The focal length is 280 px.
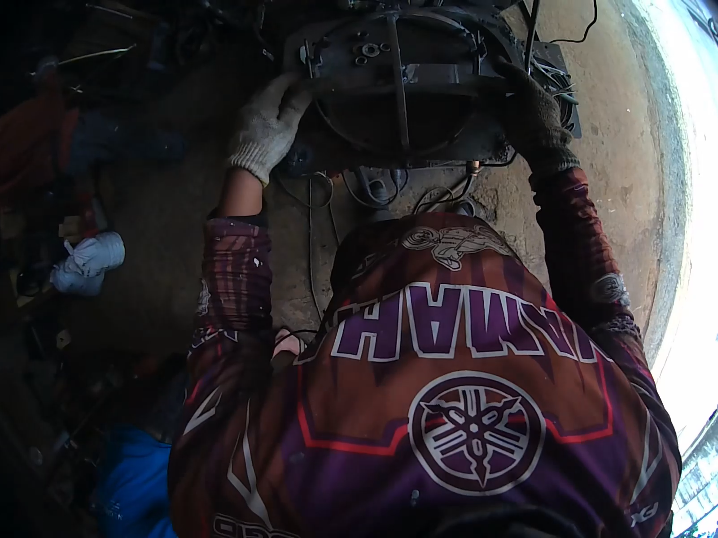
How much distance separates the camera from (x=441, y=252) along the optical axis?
0.253 meters

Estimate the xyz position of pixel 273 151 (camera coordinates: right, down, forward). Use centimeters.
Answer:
(-10.2, -13.8, 29.5)

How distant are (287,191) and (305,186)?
0.094 meters

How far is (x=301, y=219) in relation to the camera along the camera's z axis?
1297 millimetres

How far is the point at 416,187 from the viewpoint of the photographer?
119.0 centimetres

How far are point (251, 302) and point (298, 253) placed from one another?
1.060 metres

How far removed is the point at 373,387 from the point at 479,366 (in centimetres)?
7.8

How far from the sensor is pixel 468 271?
0.236 metres

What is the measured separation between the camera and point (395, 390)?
6.57 inches

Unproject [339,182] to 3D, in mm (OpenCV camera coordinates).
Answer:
(-90, -385, 1191)

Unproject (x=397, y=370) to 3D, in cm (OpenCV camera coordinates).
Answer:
(2.6, 7.1, 18.4)

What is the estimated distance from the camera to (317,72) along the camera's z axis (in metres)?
0.343

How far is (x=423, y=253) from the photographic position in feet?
0.853

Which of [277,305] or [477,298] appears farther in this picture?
[277,305]

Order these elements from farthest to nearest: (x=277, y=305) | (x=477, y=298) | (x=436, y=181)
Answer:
1. (x=277, y=305)
2. (x=436, y=181)
3. (x=477, y=298)

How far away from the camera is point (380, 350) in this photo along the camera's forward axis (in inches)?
8.19

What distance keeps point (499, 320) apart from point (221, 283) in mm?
287

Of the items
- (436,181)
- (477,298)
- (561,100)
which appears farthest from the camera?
(436,181)

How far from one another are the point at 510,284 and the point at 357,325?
0.490ft

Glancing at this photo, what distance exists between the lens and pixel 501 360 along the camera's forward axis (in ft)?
0.575

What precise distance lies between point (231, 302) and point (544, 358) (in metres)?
0.312
